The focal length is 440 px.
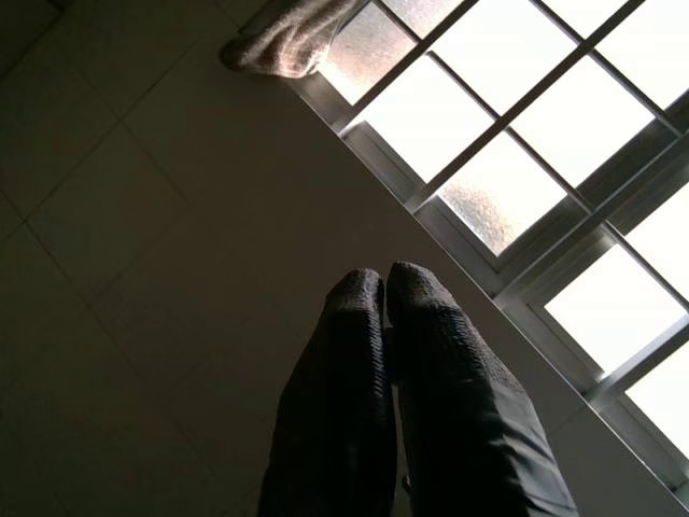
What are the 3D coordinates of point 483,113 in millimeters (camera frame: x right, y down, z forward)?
(213, -212, 670)

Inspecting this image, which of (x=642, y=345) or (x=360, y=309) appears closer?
(x=360, y=309)

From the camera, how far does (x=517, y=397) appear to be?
0.203 ft

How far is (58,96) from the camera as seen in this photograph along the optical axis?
0.795 meters

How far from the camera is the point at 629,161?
620mm

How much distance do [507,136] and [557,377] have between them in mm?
352

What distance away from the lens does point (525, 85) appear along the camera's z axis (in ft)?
2.156

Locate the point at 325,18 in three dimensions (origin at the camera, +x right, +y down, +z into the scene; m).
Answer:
(-0.030, -0.353, 0.661)

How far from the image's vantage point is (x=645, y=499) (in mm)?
529

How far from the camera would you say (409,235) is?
597mm

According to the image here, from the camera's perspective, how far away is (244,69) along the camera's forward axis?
1.980 feet

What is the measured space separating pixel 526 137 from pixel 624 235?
0.198m

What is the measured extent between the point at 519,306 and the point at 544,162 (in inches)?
8.58

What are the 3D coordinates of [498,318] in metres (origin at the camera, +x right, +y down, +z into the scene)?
(0.201, 0.088, 0.570)

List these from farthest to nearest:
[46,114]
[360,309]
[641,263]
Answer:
[46,114]
[641,263]
[360,309]

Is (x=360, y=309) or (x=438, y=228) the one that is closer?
(x=360, y=309)

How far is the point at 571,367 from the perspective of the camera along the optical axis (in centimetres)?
63.0

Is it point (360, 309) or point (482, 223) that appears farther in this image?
point (482, 223)

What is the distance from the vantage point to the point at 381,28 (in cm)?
70.9

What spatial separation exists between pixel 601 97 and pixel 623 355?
0.376 m

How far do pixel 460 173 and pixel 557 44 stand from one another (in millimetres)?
235

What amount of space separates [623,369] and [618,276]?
0.431 ft

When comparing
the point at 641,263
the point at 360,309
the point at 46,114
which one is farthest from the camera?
the point at 46,114
